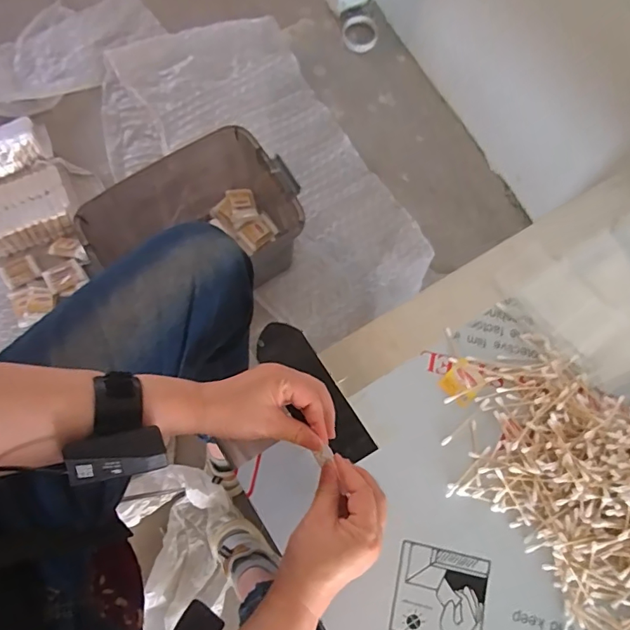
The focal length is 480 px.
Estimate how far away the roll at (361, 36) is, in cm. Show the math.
Endpoints: (359, 13), (359, 54)
Real size ≈ 10.0 cm
Apparent size = 54 − 13 = 41 px
Depth = focal length × real size / apparent size = 480 × 10.0 / 41 = 117.1 cm
